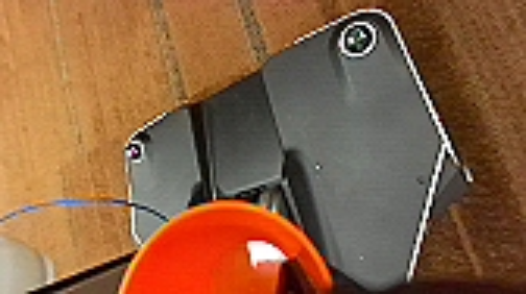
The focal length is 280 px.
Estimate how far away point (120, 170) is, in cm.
111.0
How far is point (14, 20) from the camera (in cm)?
149.4
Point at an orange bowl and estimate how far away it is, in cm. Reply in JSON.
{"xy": [217, 251], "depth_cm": 16.6}
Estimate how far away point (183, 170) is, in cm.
60.1
